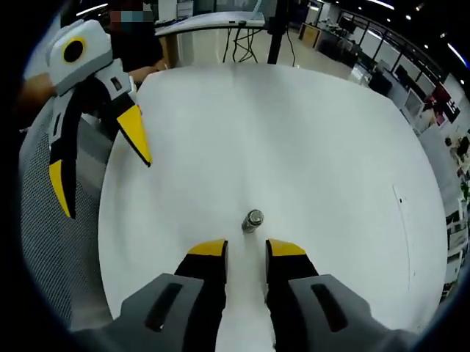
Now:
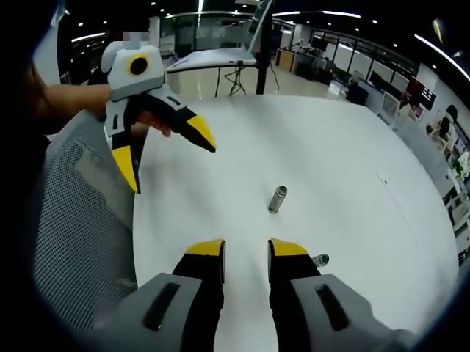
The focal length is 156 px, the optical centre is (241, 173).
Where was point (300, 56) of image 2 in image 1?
[326, 34]
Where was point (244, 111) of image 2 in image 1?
[244, 83]
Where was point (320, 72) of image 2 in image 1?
[345, 53]
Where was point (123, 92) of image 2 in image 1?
[65, 84]
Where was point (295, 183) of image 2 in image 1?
[288, 191]
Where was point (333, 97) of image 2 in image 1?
[354, 80]
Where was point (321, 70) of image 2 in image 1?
[346, 51]
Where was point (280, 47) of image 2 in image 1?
[305, 21]
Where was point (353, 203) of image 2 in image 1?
[356, 226]
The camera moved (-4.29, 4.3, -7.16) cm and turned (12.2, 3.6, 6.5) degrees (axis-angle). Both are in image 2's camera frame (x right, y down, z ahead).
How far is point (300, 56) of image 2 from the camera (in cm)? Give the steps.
In image 1: (326, 34)
Lens distortion: too large to triangulate
Estimated depth ≈ 360.5 cm
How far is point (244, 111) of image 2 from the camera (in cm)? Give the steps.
In image 1: (244, 83)
Lens distortion: too large to triangulate
Estimated depth ≈ 44.3 cm
